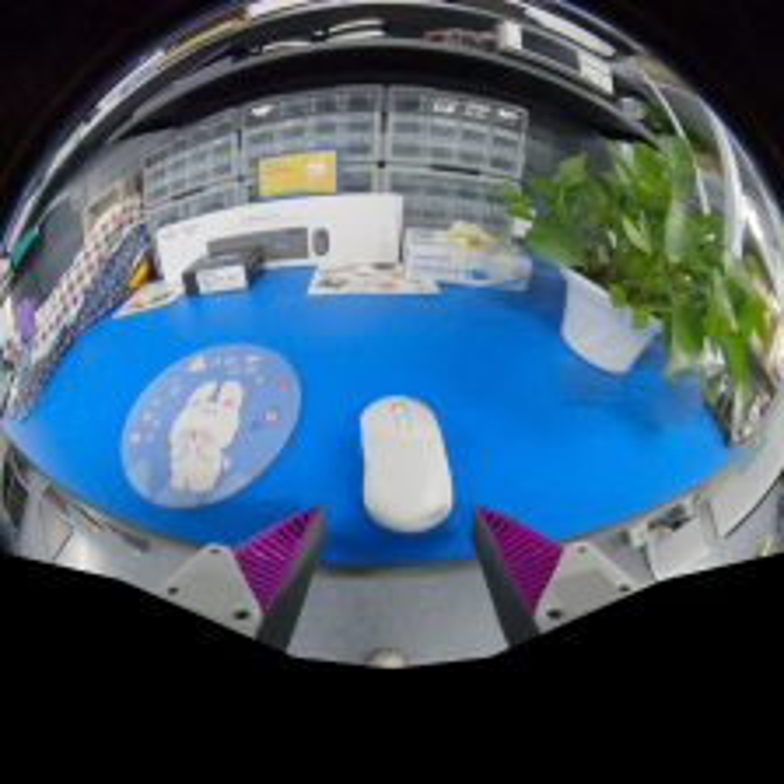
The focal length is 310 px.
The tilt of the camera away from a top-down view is 46 degrees.
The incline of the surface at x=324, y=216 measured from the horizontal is 88 degrees.
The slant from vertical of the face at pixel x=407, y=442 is 85 degrees.
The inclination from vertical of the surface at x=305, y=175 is 1 degree.
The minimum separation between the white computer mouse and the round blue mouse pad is 6.1 centimeters.
